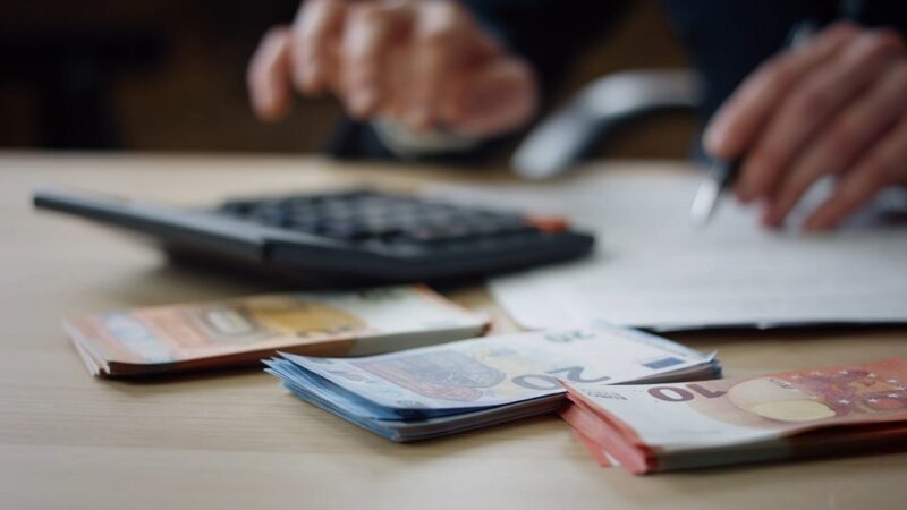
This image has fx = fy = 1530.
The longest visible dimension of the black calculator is 19 cm.
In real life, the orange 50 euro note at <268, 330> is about 12 cm long.
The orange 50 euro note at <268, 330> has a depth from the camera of 45 cm.
